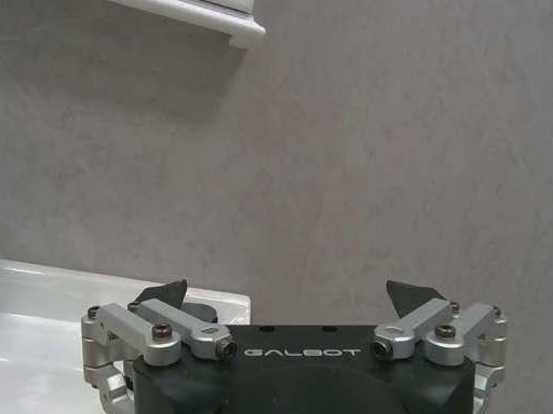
Of the point at (157,0) and the point at (23,271), the more distant from the viewpoint is the point at (23,271).
Looking through the camera, the point at (279,246) is about 67.5 cm away.
For the point at (100,72) versus the point at (284,223), closer to the camera is the point at (100,72).
